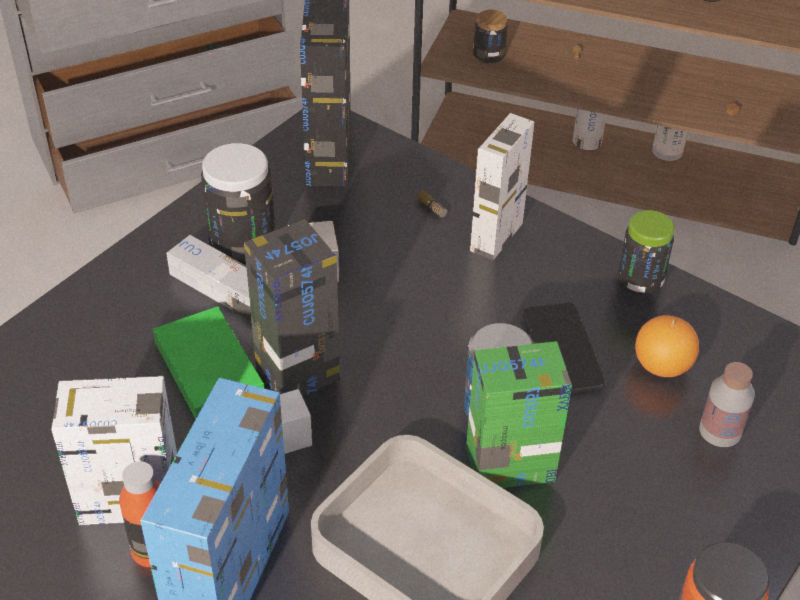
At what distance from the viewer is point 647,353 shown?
145.8 cm

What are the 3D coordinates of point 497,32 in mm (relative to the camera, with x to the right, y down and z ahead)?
(204, -559, 2589)

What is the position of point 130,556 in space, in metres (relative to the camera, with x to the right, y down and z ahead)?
(-0.283, 0.269, 1.301)

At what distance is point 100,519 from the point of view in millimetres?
1323

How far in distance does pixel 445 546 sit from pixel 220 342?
378 millimetres

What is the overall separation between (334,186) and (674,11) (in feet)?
3.234

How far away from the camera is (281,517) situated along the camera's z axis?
1.316m

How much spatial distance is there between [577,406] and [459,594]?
295 mm

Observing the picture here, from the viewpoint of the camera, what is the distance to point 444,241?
5.433ft

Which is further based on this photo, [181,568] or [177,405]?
[177,405]

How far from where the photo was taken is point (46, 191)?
2685mm

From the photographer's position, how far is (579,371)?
1.484 meters

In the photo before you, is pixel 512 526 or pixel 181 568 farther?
pixel 512 526

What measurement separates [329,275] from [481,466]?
26.4 centimetres

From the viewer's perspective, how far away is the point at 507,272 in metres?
1.616

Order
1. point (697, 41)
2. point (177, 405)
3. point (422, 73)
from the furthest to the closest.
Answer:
point (697, 41) > point (422, 73) > point (177, 405)

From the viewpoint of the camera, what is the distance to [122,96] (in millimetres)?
2542
